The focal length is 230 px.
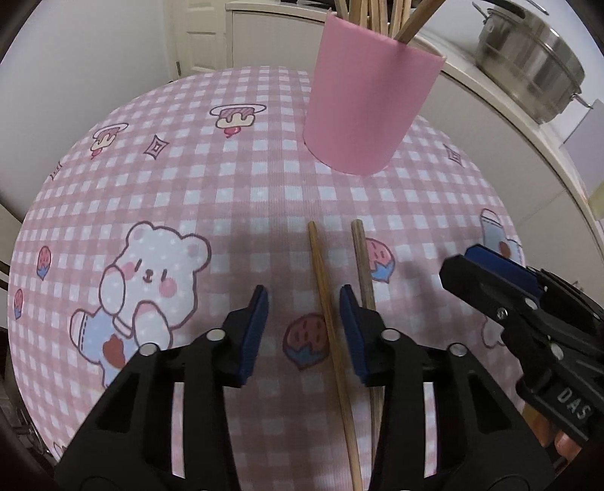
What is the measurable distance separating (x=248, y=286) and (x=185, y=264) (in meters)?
0.041

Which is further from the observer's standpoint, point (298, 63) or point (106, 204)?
point (298, 63)

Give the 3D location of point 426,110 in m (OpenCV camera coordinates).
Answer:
(0.208, -0.208, 0.318)

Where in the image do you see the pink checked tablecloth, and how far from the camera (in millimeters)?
(234, 196), 151 millimeters

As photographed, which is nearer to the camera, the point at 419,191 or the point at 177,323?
the point at 177,323

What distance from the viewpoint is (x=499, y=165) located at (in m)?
0.297

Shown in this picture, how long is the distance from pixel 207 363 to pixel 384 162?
17.5 centimetres

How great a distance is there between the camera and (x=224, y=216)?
14.4 centimetres

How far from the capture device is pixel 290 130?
0.613 feet

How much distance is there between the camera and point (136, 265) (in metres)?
0.120

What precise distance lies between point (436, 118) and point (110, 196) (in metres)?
0.453

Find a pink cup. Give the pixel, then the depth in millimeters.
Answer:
[362, 101], 118 millimeters

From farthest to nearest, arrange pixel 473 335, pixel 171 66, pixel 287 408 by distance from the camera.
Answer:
pixel 171 66, pixel 473 335, pixel 287 408

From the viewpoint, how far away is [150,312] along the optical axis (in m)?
0.110

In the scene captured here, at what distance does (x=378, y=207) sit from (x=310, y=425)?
149 mm

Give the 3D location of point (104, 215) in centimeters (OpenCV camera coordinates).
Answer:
(-15.3, -1.4, 13.0)

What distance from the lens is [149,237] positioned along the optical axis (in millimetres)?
130

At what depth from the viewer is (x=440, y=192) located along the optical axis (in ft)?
0.596

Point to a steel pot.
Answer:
[529, 64]

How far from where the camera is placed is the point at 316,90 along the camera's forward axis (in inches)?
5.38
